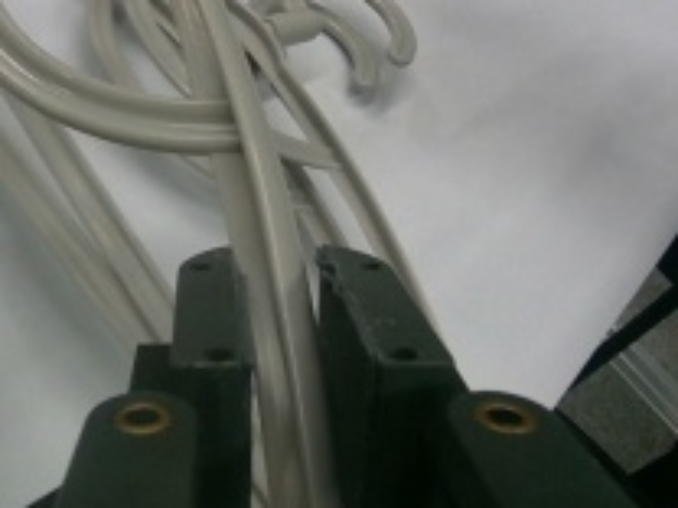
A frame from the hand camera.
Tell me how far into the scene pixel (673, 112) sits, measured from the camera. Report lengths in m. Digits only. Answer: 0.449
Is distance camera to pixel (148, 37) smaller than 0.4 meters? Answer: Yes
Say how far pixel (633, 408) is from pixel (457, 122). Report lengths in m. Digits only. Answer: 1.116
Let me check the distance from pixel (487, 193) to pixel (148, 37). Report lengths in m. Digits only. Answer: 0.163
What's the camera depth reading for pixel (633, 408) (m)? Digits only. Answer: 1.313
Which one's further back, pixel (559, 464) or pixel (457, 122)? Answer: pixel (457, 122)
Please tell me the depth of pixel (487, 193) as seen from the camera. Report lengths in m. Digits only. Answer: 0.328
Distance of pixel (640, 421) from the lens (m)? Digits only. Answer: 1.304
